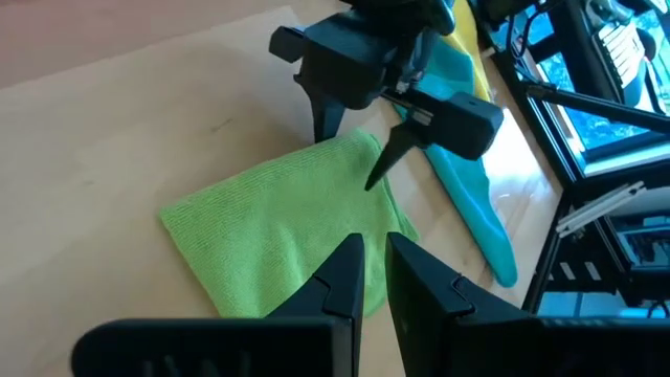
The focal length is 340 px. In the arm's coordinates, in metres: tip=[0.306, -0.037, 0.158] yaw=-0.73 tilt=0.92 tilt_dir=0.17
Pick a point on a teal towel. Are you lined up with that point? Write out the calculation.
Teal towel: at (450, 76)
Going straight down, the gripper lands at: (201, 280)
Gap right in the picture ≈ 0.289 m
Gap up in the picture ≈ 0.281 m
Picture right, in the arm's axes = (cos(yaw), sin(yaw)) = (cos(-0.73), sin(-0.73)) = (0.745, -0.667)
Picture up, in the arm's axes = (-sin(yaw), cos(yaw)) = (0.667, 0.745)
Move = gap right × picture right + gap up × picture up = 0.289 × (0.745, -0.667) + 0.281 × (0.667, 0.745) = (0.403, 0.017) m
New position = tip + move = (0.306, -0.037) + (0.403, 0.017) = (0.709, -0.020) m
Length of the move = √(0.403² + 0.017²) = 0.403 m
Lined up (within 0.02 m)? 0.403 ≥ 0.02, so no
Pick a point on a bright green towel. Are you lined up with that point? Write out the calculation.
Bright green towel: at (257, 228)
Going straight down, the gripper lands at: (201, 280)
Gap right in the picture ≈ 0.037 m
Gap up in the picture ≈ 0.041 m
Picture right, in the arm's axes = (cos(yaw), sin(yaw)) = (cos(-0.73), sin(-0.73)) = (0.745, -0.667)
Picture up, in the arm's axes = (-sin(yaw), cos(yaw)) = (0.667, 0.745)
Move = gap right × picture right + gap up × picture up = 0.037 × (0.745, -0.667) + 0.041 × (0.667, 0.745) = (0.055, 0.006) m
New position = tip + move = (0.306, -0.037) + (0.055, 0.006) = (0.361, -0.031) m
Length of the move = √(0.055² + 0.006²) = 0.055 m
Lined up (within 0.02 m)? 0.055 ≥ 0.02, so no
